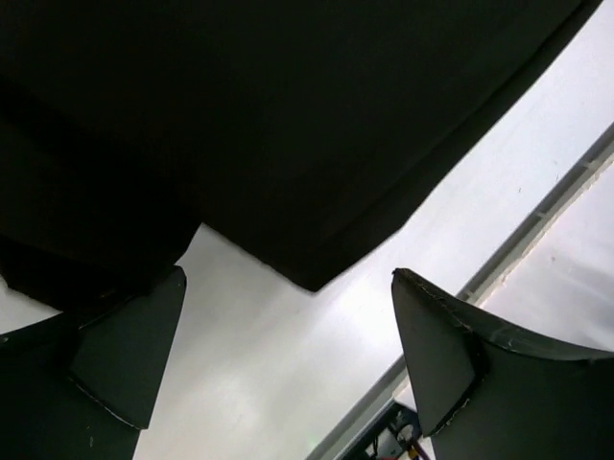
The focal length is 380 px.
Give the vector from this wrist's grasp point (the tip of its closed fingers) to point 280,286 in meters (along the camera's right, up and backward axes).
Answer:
(-0.005, -0.011, -0.053)

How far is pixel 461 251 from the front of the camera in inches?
10.78

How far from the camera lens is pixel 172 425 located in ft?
0.704

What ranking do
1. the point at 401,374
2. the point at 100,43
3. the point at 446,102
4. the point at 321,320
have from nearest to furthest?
the point at 100,43
the point at 446,102
the point at 321,320
the point at 401,374

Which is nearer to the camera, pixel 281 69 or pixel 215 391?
pixel 281 69

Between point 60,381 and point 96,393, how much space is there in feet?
0.049

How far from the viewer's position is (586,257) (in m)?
0.386

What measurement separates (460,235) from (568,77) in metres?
0.119

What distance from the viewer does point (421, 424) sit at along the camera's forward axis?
115 millimetres

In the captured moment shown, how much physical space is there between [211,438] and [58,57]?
22.4 cm

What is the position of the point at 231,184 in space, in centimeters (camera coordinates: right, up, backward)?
(-2.8, 2.0, -15.4)

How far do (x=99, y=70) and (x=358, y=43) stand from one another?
96 millimetres

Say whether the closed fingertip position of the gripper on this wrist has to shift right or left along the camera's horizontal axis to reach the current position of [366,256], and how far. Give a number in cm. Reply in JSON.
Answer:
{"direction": "right", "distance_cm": 4.2}

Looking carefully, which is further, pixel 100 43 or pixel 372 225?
pixel 372 225

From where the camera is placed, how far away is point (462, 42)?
17.3cm

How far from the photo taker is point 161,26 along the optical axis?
0.382 feet

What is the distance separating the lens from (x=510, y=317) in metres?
0.364

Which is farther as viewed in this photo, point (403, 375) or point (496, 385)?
point (403, 375)

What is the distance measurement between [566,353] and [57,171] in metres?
0.144

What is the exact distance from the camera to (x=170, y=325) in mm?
137

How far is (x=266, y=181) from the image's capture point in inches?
6.29

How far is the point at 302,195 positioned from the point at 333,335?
0.382 feet

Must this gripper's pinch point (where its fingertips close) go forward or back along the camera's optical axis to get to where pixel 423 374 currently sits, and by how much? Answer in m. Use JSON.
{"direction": "back", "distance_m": 0.037}

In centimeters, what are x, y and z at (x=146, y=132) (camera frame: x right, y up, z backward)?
(-5.3, 3.5, -13.0)

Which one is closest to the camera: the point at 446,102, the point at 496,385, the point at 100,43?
the point at 496,385

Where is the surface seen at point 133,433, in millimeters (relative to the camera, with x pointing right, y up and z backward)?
(-48, -58, -109)

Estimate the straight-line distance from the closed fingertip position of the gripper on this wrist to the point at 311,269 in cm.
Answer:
4.1
